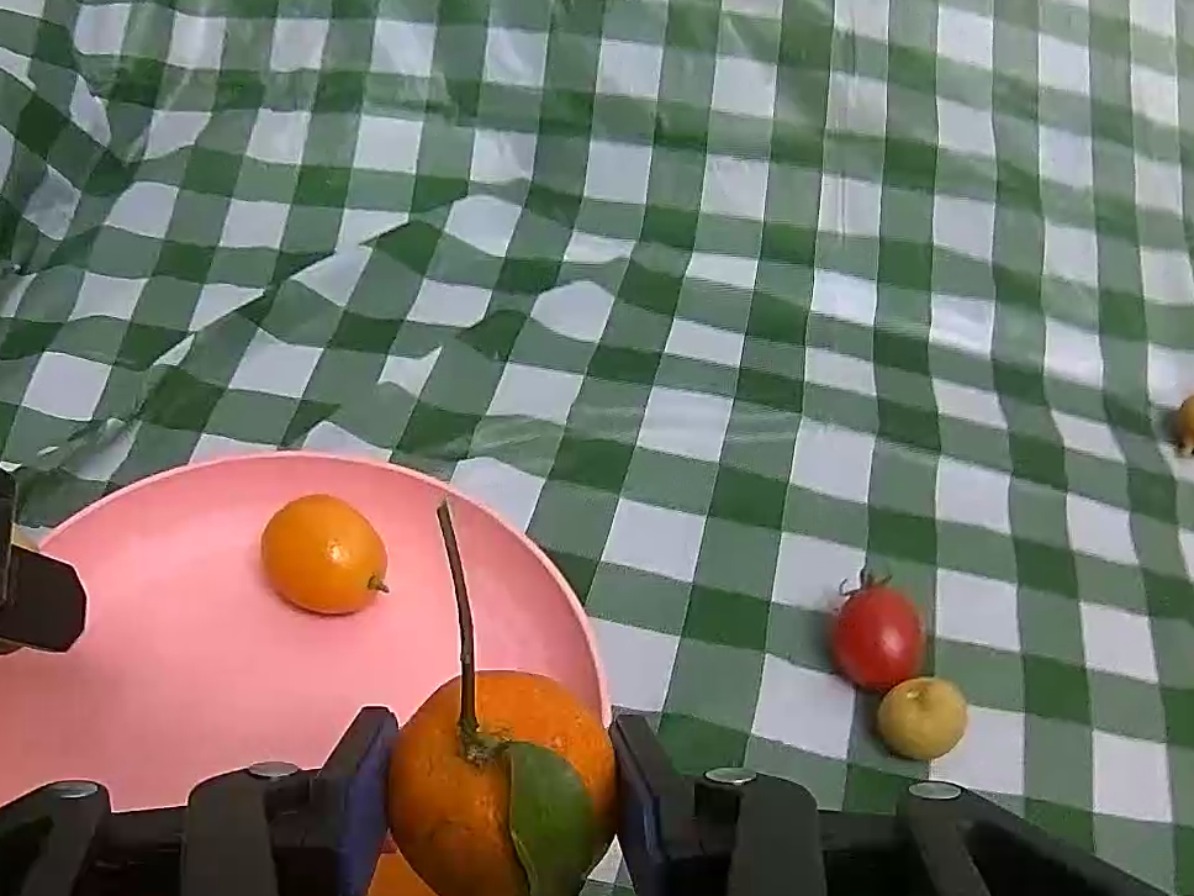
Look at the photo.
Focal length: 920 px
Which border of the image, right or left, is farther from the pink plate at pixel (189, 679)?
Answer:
right
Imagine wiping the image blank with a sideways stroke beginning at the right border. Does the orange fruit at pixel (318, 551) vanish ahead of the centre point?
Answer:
no
